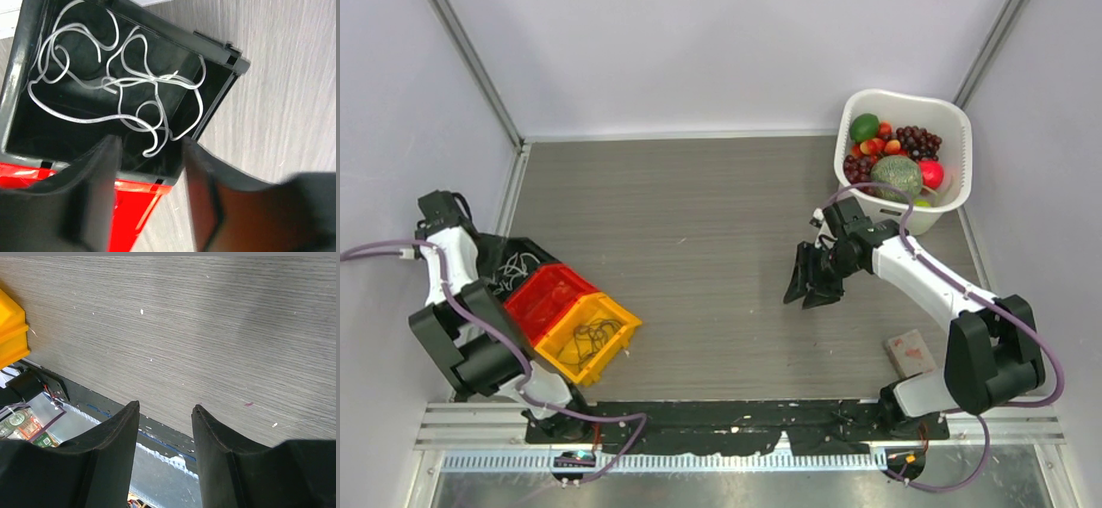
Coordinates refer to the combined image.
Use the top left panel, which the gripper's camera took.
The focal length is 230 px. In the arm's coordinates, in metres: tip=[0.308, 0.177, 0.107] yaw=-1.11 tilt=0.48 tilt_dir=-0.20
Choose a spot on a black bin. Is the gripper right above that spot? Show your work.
Black bin: pixel (12, 94)
Where the gripper would land: (123, 88)
Gap right in the picture ≈ -0.075 m
Gap up in the picture ≈ 0.036 m (as if seen from straight overhead; perspective puts the point's pixel below the landing spot)
Picture right, in the arm's axes = (cos(yaw), sin(yaw)) = (cos(-1.11), sin(-1.11)) = (0.445, -0.896)
Picture up, in the arm's axes = (-sin(yaw), cos(yaw)) = (0.896, 0.445)
Move = gap right × picture right + gap up × picture up = -0.075 × (0.445, -0.896) + 0.036 × (0.896, 0.445) = (-0.001, 0.083) m
Target = tip + move = (0.308, 0.177) + (-0.001, 0.083) = (0.307, 0.260) m
Distance to move = √((-0.001)² + 0.083²) = 0.083 m
Lined up (within 0.02 m)? 0.083 ≥ 0.02, so no
